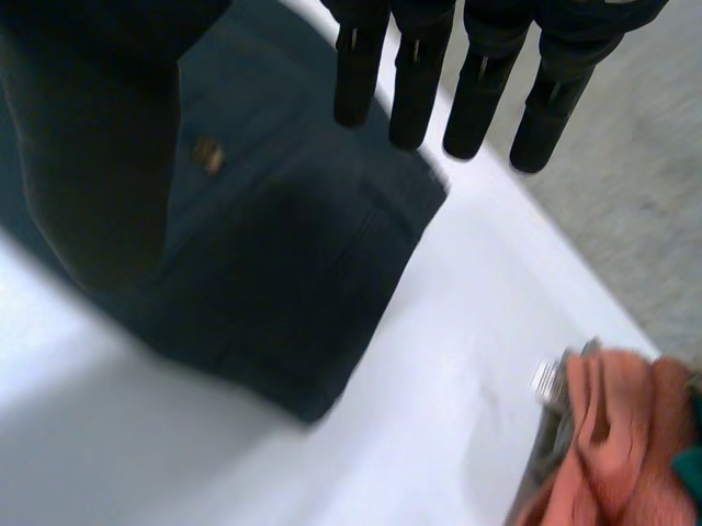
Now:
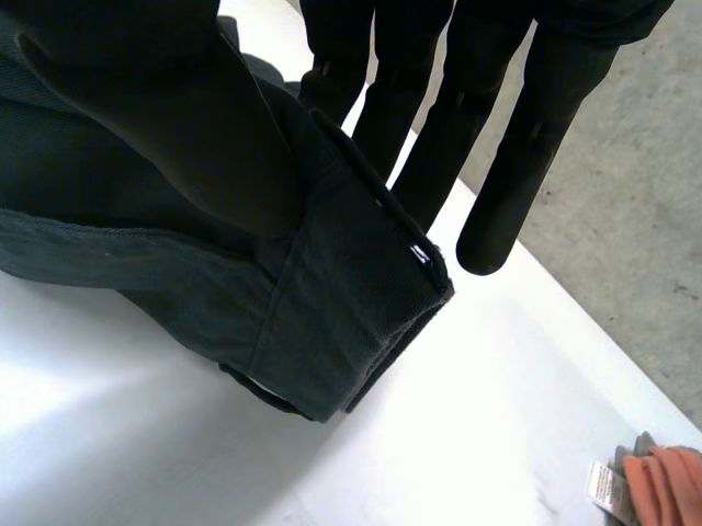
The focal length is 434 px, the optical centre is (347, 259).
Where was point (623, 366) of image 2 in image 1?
[586, 280]
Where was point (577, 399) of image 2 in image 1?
[534, 306]
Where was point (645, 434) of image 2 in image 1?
[595, 338]
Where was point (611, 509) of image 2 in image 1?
[549, 398]
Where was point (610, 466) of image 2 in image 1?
[556, 364]
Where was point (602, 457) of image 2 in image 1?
[550, 358]
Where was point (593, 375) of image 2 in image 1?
[554, 286]
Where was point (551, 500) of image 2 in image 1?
[493, 390]
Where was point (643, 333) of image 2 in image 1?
[609, 249]
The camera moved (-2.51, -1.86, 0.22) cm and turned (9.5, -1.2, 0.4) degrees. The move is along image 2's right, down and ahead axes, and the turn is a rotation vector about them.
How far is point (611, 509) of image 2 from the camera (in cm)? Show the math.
Match in image 1: (549, 398)
Lens distortion: small
Corrected for the turn = (549, 398) rotated by (-9.5, 1.2, -0.4) degrees = (576, 483)
Disparity in x = 576 − 611 = -35 px
Pixels from centre = 576 − 347 = 229 px
Depth = (focal length × move right − pixels from centre × move ahead) / disparity = (434 × (-2.51) − 229 × 0.22) / (-35) = (-1089.34 − 50.38) / (-35) = -1139.72 / (-35) = 32.6 cm
